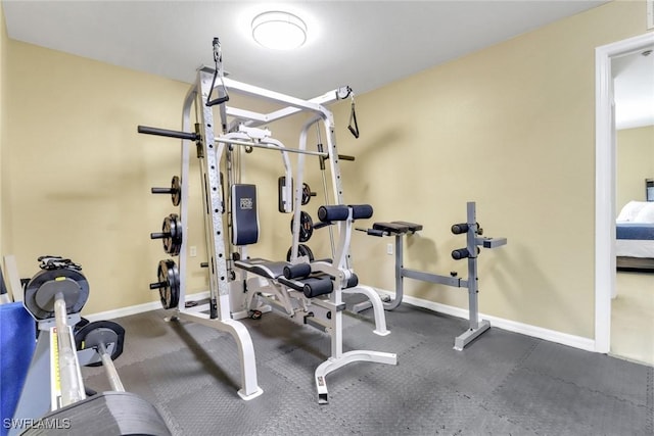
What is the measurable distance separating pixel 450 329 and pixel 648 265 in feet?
13.0

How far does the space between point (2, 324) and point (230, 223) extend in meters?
2.03

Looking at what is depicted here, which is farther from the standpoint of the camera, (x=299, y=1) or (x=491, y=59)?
(x=491, y=59)

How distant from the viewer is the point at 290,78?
325 centimetres

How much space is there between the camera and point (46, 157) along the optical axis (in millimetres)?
2625

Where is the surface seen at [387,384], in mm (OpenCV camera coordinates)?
(367, 1007, 1830)

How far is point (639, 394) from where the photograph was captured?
5.53ft

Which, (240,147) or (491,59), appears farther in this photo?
(240,147)

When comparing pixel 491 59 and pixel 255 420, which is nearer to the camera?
pixel 255 420

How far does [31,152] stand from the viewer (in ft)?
8.40

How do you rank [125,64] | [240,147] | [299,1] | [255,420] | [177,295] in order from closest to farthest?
[255,420]
[299,1]
[177,295]
[125,64]
[240,147]

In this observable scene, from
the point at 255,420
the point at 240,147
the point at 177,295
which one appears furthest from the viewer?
the point at 240,147

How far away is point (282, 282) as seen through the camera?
7.20ft

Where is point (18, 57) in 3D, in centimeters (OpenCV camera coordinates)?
(-255, -133, 251)

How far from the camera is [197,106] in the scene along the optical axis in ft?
8.47

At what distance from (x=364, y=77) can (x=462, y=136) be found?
1217 millimetres

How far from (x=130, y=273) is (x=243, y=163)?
69.1 inches

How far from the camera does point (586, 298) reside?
2.22 metres

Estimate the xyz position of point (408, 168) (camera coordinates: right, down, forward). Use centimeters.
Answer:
(88, -53, 327)

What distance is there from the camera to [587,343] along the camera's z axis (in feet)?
7.27

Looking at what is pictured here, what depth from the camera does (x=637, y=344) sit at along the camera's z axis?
2.26 metres

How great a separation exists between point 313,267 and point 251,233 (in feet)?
3.37

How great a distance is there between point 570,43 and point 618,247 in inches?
150
